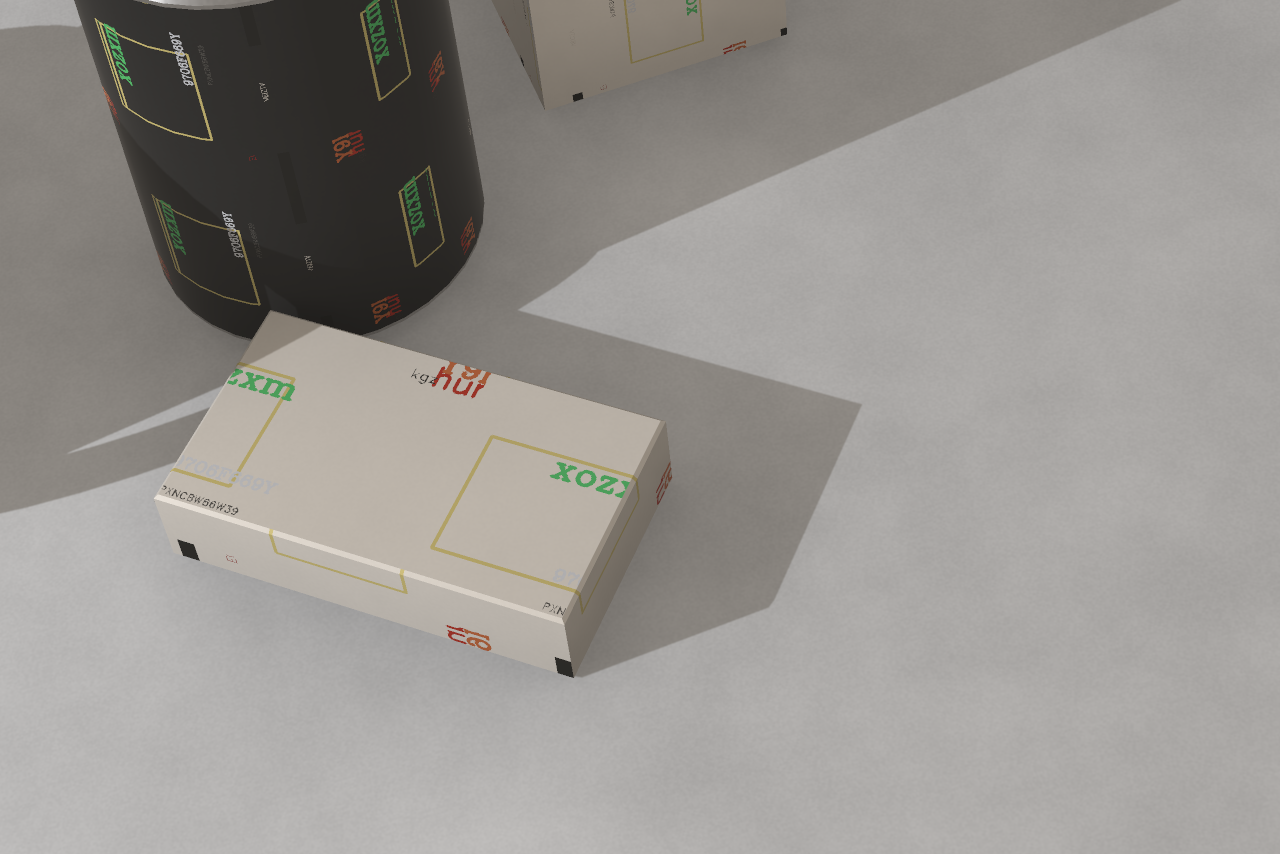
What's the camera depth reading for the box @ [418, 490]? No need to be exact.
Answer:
The image puts the box @ [418, 490] at a depth of 55 cm.
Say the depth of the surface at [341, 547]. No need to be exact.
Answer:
In this image, the depth of the surface at [341, 547] is roughly 54 cm.
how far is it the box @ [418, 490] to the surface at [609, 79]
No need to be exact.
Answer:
Measured point to point, the box @ [418, 490] and the surface at [609, 79] are 13 cm apart.
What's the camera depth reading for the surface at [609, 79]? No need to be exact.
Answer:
The surface at [609, 79] lies at roughly 64 cm from the camera.
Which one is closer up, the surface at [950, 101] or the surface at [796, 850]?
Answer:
Comparing the surface at [950, 101] and the surface at [796, 850], the smaller distance from the camera belongs to the surface at [796, 850].
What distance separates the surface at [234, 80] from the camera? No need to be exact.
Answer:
The image puts the surface at [234, 80] at a depth of 53 cm.
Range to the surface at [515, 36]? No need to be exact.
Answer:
Relative to the camera, the surface at [515, 36] sits at a depth of 64 cm.
